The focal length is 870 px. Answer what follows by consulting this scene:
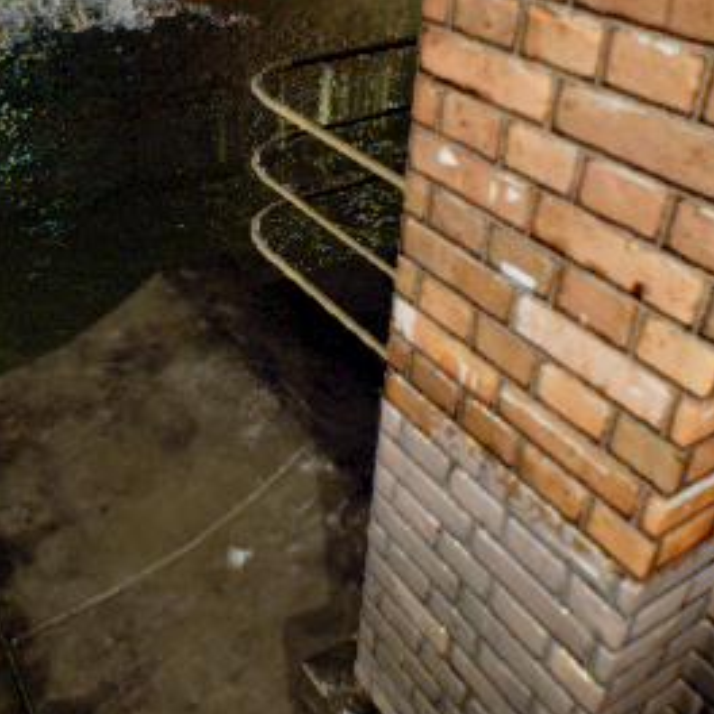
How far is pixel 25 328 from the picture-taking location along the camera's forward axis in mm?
12677

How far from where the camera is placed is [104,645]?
3.08 meters

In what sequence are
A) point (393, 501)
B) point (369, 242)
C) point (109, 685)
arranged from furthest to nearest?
1. point (369, 242)
2. point (109, 685)
3. point (393, 501)

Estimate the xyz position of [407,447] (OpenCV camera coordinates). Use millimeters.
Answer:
(95, 187, 1967)

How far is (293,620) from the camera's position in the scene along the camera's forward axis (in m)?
3.09

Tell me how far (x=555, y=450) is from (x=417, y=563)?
640mm

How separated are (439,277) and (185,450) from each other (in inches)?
88.4

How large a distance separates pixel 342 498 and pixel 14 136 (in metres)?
12.0

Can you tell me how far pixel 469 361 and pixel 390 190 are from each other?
1558cm

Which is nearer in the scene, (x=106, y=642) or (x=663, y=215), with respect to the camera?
(x=663, y=215)

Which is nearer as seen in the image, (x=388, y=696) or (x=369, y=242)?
(x=388, y=696)

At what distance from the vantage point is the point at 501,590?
72.9 inches

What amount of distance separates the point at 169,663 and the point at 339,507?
80cm

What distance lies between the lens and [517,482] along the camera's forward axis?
1.69 metres

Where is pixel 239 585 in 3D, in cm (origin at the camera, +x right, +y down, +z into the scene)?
(-45, 81, 322)

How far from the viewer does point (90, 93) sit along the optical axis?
13.7 metres

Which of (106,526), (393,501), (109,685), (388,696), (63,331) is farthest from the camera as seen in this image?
(63,331)

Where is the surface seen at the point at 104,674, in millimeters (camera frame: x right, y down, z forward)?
(-873, 1056, 2992)

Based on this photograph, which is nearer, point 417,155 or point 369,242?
point 417,155

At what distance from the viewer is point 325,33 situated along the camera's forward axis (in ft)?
51.5

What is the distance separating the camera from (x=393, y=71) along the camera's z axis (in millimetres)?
17173

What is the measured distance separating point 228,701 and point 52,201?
1285 centimetres

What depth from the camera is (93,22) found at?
42.9ft
